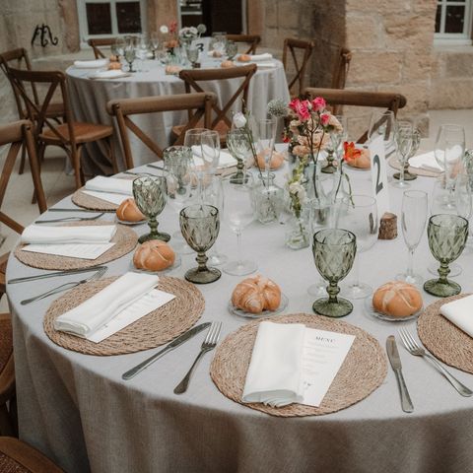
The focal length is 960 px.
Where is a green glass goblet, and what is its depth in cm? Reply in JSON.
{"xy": [333, 268], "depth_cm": 189.0}
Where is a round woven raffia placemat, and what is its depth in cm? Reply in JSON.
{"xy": [340, 390], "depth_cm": 171.5}
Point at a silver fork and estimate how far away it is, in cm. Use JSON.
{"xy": [65, 287], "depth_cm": 205.5}
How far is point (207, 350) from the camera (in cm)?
181.7
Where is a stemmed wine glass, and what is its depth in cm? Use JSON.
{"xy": [363, 235], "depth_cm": 218.0}
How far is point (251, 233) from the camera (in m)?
2.33
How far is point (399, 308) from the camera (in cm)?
190.4
